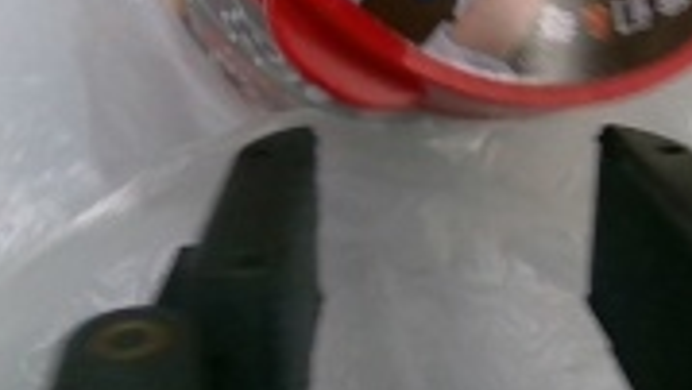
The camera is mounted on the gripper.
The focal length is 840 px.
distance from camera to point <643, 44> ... 3.1 inches
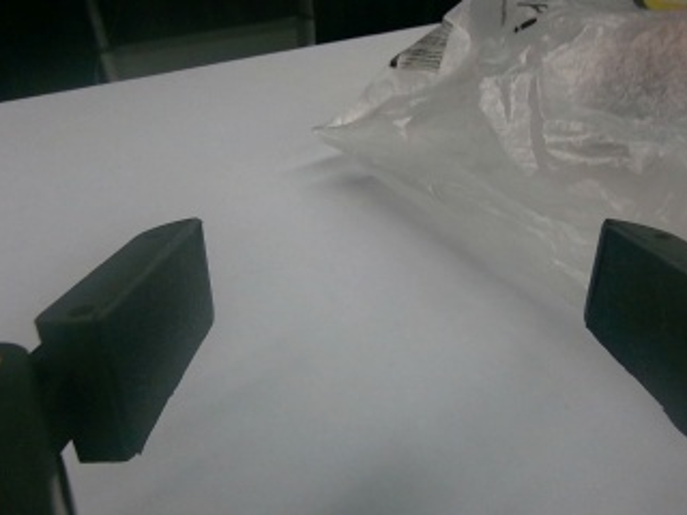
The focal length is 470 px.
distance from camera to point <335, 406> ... 6.1 inches
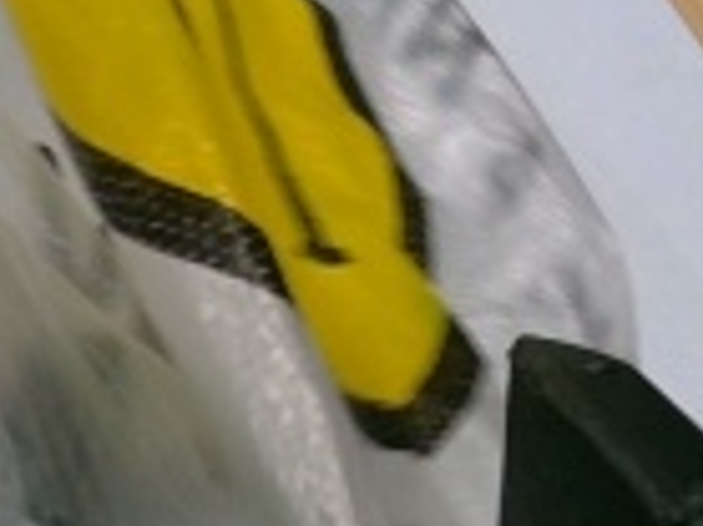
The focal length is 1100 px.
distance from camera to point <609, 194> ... 12.9 inches
